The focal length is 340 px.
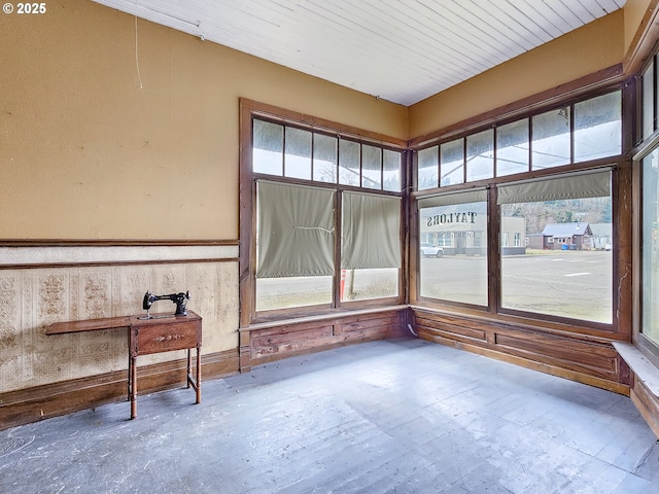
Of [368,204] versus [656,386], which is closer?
[656,386]

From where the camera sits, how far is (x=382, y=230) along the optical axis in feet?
15.8

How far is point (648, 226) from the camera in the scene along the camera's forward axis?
2795 mm

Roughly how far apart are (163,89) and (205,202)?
109 cm

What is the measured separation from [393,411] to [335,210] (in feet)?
8.12

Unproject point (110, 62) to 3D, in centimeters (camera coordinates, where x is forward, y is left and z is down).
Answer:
(292, 188, -158)

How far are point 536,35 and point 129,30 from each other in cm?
385

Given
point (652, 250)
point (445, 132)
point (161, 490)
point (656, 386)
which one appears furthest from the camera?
point (445, 132)

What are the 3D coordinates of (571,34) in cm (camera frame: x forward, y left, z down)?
(331, -236, -207)

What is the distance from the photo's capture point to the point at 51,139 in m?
2.69

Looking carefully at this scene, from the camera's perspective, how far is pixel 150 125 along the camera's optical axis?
10.2ft

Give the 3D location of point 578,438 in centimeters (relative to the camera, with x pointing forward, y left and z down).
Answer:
(232, -169, 131)

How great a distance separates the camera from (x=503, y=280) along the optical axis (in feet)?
13.1

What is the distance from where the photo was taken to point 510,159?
12.8ft

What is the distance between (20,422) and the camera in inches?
99.4

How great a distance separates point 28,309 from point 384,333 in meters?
3.87

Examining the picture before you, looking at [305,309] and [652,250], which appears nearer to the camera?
[652,250]

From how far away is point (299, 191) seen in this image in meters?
4.04

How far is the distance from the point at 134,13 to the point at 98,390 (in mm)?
3268

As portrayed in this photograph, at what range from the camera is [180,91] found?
10.7 ft

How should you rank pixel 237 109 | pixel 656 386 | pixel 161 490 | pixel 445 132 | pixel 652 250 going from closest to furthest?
1. pixel 161 490
2. pixel 656 386
3. pixel 652 250
4. pixel 237 109
5. pixel 445 132

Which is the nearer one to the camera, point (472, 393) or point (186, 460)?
point (186, 460)

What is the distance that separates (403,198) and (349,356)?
2418 mm
